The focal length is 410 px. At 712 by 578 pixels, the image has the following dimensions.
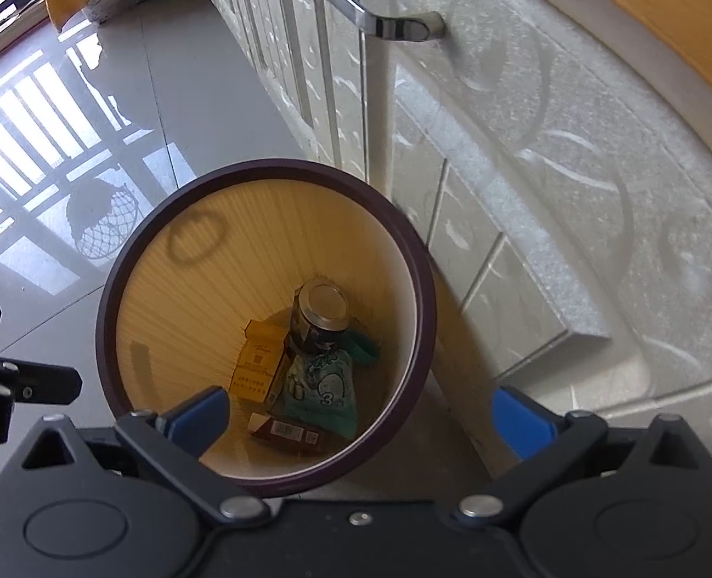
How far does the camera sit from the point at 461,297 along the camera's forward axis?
0.25 m

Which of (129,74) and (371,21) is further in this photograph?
(129,74)

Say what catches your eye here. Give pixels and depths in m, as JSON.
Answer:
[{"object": "dark can", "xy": [321, 316], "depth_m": 0.429}, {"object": "red cigarette pack", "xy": [284, 430], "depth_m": 0.429}, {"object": "green snack bag", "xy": [321, 389], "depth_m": 0.435}, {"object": "yellow cigarette box", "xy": [258, 363], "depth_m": 0.480}]

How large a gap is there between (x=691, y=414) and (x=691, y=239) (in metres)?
0.06

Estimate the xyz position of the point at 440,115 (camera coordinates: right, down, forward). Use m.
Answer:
(0.039, -0.080, 0.174)

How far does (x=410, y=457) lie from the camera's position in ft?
1.50

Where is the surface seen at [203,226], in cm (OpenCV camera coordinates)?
(-13.2, -5.4, 33.5)

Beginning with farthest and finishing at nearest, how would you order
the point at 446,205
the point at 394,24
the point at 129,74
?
the point at 129,74, the point at 446,205, the point at 394,24

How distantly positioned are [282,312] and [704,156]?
0.50 meters

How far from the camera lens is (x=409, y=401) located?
0.23 metres

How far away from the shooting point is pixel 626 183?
9.1cm

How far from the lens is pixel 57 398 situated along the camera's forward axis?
5.76 inches

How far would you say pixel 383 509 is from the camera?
0.06 m

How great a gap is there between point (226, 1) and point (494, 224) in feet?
2.40

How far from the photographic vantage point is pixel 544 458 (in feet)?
0.22

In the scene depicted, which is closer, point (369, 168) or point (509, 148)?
point (509, 148)

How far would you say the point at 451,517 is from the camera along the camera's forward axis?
0.05 m

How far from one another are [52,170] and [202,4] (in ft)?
2.03
